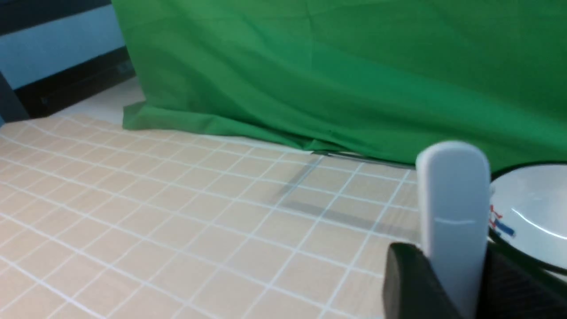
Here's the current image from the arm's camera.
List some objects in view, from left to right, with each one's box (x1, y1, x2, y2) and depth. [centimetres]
green cloth: [113, 0, 567, 170]; 38.5 cm
white plate: [489, 164, 567, 269]; 27.6 cm

